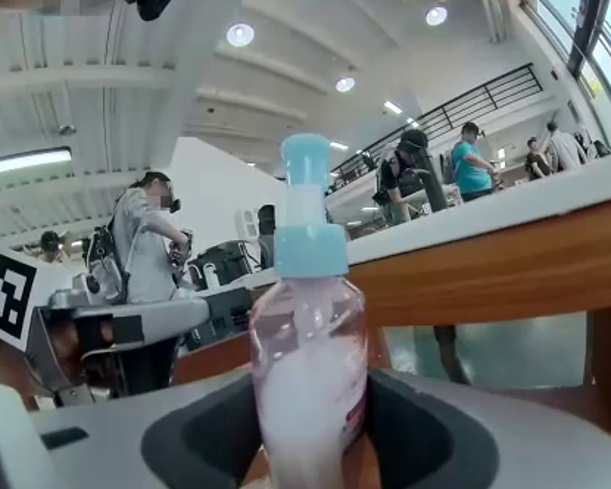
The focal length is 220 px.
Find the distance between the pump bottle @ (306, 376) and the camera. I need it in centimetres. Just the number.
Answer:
6.7
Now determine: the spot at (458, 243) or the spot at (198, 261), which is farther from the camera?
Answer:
spot at (198, 261)
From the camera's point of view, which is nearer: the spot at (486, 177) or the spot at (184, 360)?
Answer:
spot at (184, 360)
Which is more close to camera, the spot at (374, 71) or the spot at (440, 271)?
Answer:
spot at (440, 271)
